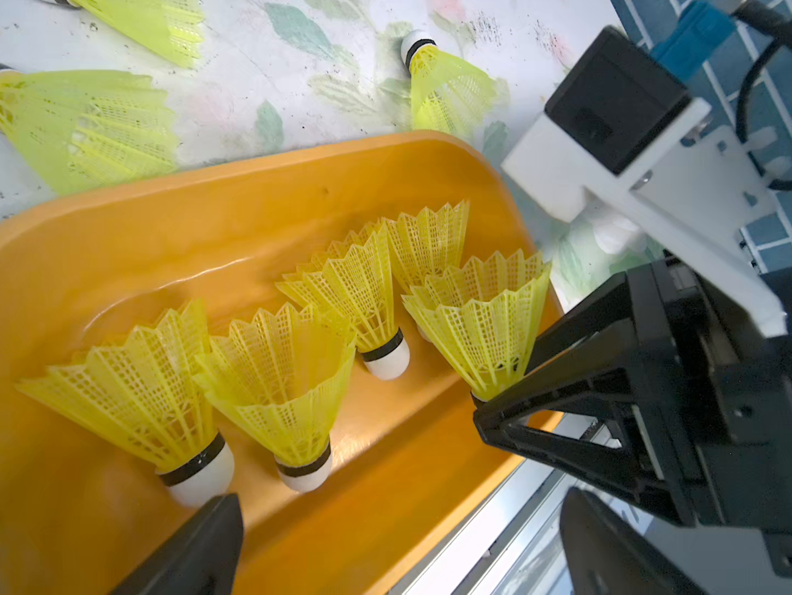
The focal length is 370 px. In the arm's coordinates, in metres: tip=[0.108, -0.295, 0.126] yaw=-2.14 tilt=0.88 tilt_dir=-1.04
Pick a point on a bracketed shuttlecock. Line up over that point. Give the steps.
Bracketed shuttlecock: at (479, 306)
Where the gripper would land: (315, 457)
Gap right in the image ≈ 0.047 m
Gap up in the image ≈ 0.056 m
Image right, in the arm's axes = (cos(yaw), sin(yaw)) = (cos(-2.14), sin(-2.14)) = (-0.539, -0.842)
Image up, in the arm's axes = (-sin(yaw), cos(yaw)) = (0.842, -0.539)
Move = gap right · image right + gap up · image up = 0.047 · (-0.539, -0.842) + 0.056 · (0.842, -0.539) = (0.022, -0.070) m
Goal = tip + move = (0.108, -0.295) + (0.022, -0.070) = (0.130, -0.365) m
Length of the move = √(0.022² + (-0.070)²) = 0.073 m
Already lined up (within 0.02 m)? 0.073 ≥ 0.02, so no
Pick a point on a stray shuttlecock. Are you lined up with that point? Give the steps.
Stray shuttlecock: at (86, 124)
Where the gripper would land: (315, 457)
Gap right in the image ≈ -0.104 m
Gap up in the image ≈ 0.126 m
Image right, in the arm's axes = (cos(yaw), sin(yaw)) = (cos(-2.14), sin(-2.14)) = (-0.539, -0.842)
Image up, in the arm's axes = (-sin(yaw), cos(yaw)) = (0.842, -0.539)
Move = gap right · image right + gap up · image up = -0.104 · (-0.539, -0.842) + 0.126 · (0.842, -0.539) = (0.162, 0.020) m
Goal = tip + move = (0.108, -0.295) + (0.162, 0.020) = (0.270, -0.275) m
Length of the move = √(0.162² + 0.020²) = 0.163 m
Lined up (within 0.02 m)? 0.163 ≥ 0.02, so no
